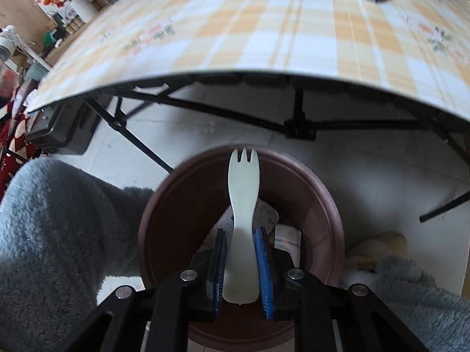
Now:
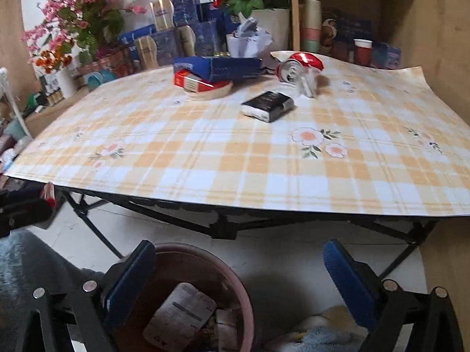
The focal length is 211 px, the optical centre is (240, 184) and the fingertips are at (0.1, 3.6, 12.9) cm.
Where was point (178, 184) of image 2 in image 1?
[281, 50]
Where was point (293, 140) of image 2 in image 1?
[412, 28]
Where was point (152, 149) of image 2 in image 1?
[219, 17]
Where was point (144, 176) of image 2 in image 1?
[215, 46]
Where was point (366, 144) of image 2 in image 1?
out of view
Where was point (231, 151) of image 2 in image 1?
[343, 20]
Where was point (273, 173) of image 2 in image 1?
[411, 58]
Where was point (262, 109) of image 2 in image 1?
out of view
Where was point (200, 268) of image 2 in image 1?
[272, 173]
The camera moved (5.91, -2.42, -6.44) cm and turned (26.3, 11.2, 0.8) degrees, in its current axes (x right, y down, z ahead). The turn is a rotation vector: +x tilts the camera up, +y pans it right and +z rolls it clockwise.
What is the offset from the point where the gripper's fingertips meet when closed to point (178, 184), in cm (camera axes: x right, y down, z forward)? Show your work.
In image 1: (281, 50)
Lens distortion: too large to triangulate
Depth by eye ≈ 19.5 cm
Right of the camera ≈ -5.9 cm
Down from the camera ≈ 0.0 cm
From the fingertips = (right, down, depth) − fingertips = (-5.9, 0.0, 19.5) − (0.1, 3.6, 12.9) = (-6.0, -3.6, 6.6) cm
Between the fingers? no
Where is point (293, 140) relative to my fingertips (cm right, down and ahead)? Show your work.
In image 1: (412, 28)
Lens distortion: too large to triangulate
Depth by eye ≈ 22.9 cm
Right of the camera ≈ 5.9 cm
Down from the camera ≈ -4.9 cm
From the fingertips = (right, down, depth) − fingertips = (5.9, -4.9, 22.9) − (0.1, 3.6, 12.9) = (5.8, -8.5, 10.0) cm
Between the fingers? no
